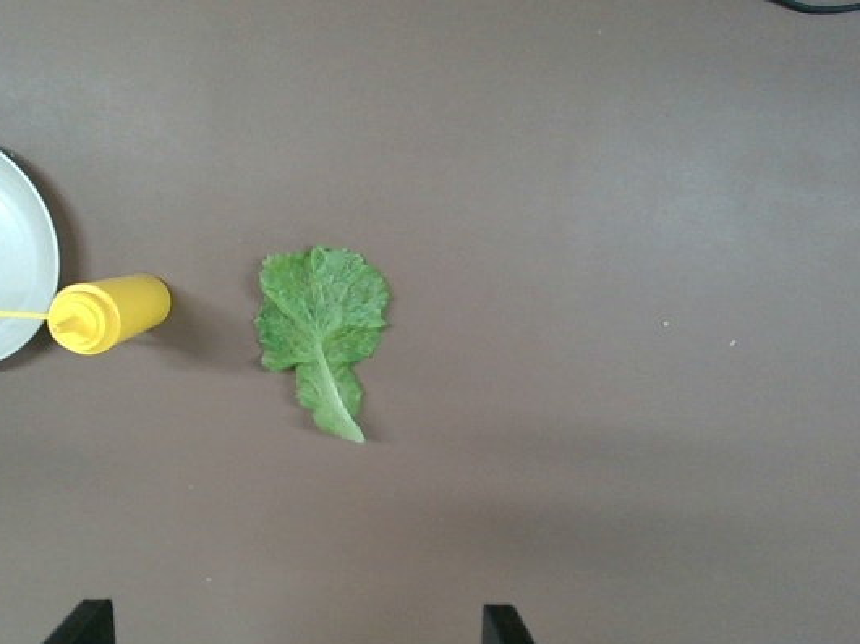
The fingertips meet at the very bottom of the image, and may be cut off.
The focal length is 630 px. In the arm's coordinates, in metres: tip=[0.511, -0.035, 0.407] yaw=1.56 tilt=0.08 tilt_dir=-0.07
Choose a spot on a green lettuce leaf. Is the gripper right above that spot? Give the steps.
Green lettuce leaf: at (326, 298)
Spot straight below the gripper: (331, 374)
Error right in the picture ≈ -0.003 m
Error up in the picture ≈ 0.064 m
Picture right, in the arm's axes = (cos(yaw), sin(yaw)) = (cos(1.56), sin(1.56)) = (0.011, 1.000)
Picture up, in the arm's axes = (-sin(yaw), cos(yaw)) = (-1.000, 0.011)
Move = error right · picture right + error up · picture up = -0.003 · (0.011, 1.000) + 0.064 · (-1.000, 0.011) = (-0.064, -0.002) m
Goal = tip + move = (0.511, -0.035) + (-0.064, -0.002) = (0.447, -0.037) m
Length of the move = √((-0.064)² + (-0.002)²) = 0.064 m
Lined up (within 0.02 m)? 0.064 ≥ 0.02, so no
